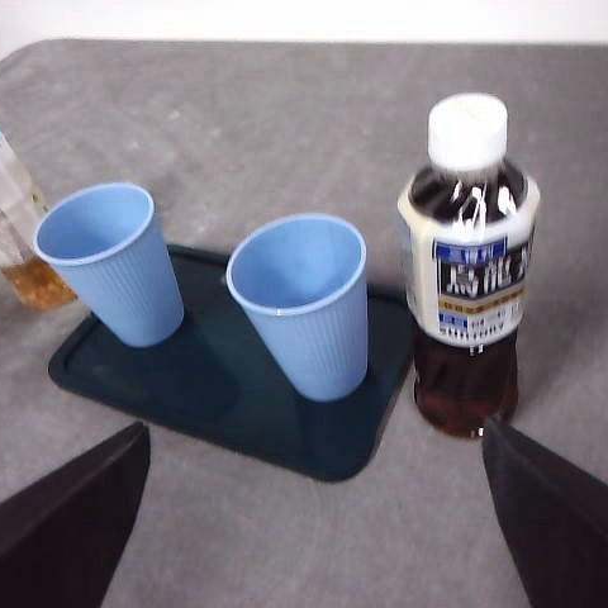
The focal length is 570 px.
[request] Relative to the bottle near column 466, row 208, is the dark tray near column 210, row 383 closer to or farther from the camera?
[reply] farther
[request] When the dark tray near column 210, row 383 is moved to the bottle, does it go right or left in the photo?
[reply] right
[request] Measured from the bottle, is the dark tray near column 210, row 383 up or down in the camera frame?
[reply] down
